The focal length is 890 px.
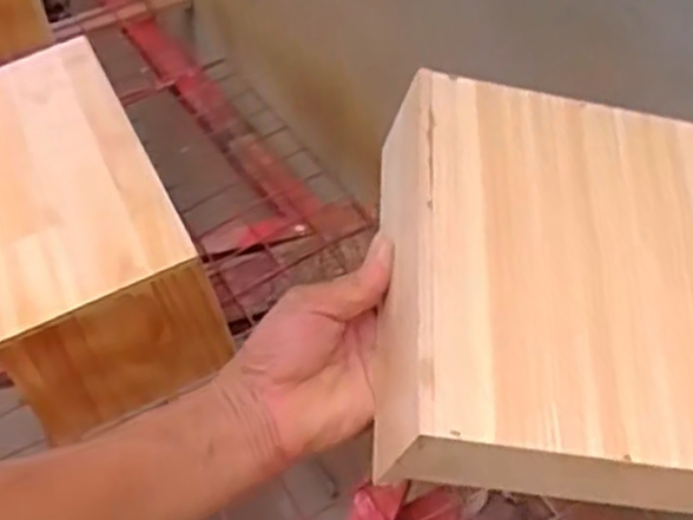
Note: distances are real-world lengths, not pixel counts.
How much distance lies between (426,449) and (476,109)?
0.636ft

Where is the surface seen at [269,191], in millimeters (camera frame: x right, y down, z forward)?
(-93, -82, 1077)

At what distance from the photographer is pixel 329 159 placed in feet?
3.479

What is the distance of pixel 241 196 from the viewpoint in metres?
1.094

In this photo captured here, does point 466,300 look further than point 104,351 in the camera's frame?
No

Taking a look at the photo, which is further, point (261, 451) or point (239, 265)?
point (239, 265)

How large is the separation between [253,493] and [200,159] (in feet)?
1.752

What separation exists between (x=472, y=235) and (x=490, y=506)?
39.3 cm

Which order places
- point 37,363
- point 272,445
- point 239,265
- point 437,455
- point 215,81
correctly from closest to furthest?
point 437,455
point 272,445
point 37,363
point 239,265
point 215,81

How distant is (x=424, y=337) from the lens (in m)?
0.433

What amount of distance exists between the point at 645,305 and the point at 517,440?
11.4 cm

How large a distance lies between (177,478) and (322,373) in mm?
105

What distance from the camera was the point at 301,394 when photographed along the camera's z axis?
1.599ft

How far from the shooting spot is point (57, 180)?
1001mm

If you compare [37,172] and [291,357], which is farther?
[37,172]

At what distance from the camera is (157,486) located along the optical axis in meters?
0.420

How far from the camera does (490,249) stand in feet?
1.525

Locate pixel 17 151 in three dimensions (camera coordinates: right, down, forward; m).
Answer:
(-0.402, -0.132, 1.078)

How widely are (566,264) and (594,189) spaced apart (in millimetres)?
55

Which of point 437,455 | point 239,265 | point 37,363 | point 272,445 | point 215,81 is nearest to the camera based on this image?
point 437,455

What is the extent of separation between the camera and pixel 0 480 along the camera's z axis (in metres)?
0.387

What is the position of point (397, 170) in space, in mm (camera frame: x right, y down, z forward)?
(29, -51, 512)

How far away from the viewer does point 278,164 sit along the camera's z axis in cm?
109.8
